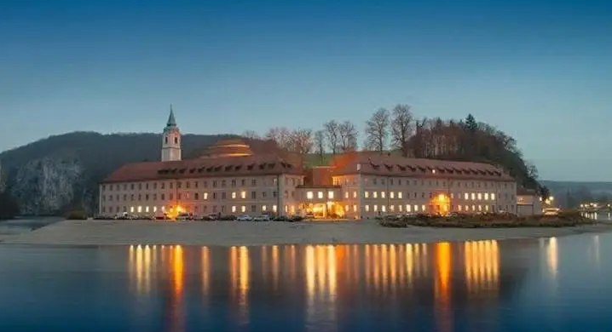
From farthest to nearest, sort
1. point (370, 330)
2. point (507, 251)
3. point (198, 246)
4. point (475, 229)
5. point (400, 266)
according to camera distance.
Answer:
1. point (475, 229)
2. point (198, 246)
3. point (507, 251)
4. point (400, 266)
5. point (370, 330)

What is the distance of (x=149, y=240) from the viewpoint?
6401 cm

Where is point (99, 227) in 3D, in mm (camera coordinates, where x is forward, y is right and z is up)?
(72721, -24201, -7252)

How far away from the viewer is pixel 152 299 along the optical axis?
24467 millimetres

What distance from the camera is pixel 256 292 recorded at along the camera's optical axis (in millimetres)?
25677

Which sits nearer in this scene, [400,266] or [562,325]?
[562,325]

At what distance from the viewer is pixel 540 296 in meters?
24.7

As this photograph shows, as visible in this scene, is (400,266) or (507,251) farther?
(507,251)

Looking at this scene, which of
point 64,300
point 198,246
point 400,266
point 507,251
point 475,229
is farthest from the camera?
point 475,229

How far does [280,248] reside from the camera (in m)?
54.1

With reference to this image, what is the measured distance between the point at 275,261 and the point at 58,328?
71.1ft

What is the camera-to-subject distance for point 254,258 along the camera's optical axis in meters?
42.9

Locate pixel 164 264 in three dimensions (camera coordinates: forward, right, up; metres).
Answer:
(39.25, -8.91, -6.23)

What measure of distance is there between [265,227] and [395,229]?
1455cm

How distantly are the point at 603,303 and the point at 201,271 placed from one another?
803 inches

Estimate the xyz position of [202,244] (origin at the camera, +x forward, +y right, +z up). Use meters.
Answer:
(60.08, -10.01, -7.63)

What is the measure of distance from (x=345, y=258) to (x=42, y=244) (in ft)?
119

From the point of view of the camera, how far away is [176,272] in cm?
3391

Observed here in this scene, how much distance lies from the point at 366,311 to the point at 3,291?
53.5ft

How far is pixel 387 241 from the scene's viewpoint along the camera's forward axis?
62586 millimetres

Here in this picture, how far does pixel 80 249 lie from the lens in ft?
184

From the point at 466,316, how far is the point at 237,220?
57286 mm

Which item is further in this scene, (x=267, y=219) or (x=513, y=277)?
(x=267, y=219)
